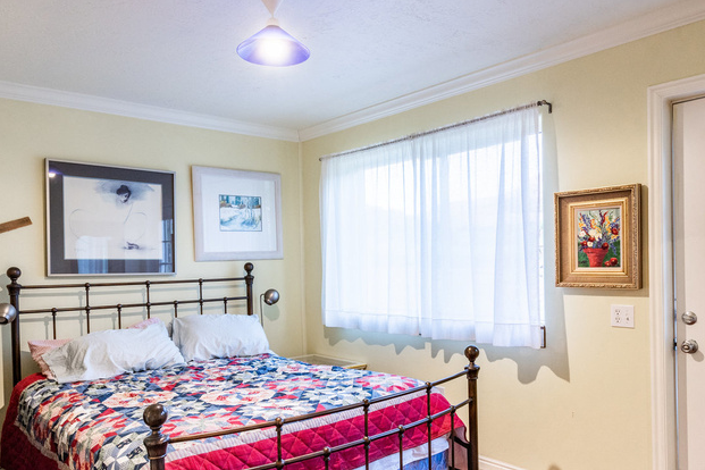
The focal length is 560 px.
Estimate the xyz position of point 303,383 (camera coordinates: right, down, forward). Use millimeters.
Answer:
(-268, 822, 3066)

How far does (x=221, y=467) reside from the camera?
2.05m

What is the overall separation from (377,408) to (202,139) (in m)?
2.80

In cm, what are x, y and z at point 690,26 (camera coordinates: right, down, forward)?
(161, -98, 275)

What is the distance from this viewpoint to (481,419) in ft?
11.8

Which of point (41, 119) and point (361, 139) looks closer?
point (41, 119)

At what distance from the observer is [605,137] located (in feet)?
9.89

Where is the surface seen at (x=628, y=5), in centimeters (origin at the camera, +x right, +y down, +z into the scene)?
(131, -108, 274)

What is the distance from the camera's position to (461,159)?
3.66 metres

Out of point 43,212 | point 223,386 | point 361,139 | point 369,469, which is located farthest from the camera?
point 361,139

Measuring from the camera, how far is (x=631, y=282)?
284cm

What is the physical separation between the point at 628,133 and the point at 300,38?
1770mm

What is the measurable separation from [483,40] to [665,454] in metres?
2.33

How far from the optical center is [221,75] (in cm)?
359

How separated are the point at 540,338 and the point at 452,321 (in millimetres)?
645

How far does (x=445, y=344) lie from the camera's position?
3.81 metres

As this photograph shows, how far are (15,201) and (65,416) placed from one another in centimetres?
171

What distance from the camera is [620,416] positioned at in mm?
2877

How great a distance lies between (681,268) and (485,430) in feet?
5.10

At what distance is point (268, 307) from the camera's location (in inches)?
188

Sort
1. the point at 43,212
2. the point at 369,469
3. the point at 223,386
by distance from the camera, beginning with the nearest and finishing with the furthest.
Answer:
the point at 369,469 < the point at 223,386 < the point at 43,212

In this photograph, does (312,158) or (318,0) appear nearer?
(318,0)
